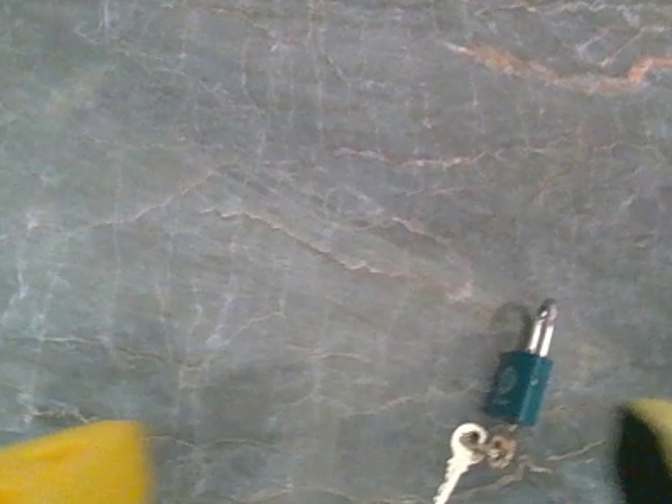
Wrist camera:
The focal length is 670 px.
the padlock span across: 18 millimetres
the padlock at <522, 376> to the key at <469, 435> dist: 29 millimetres
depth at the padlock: 243 millimetres
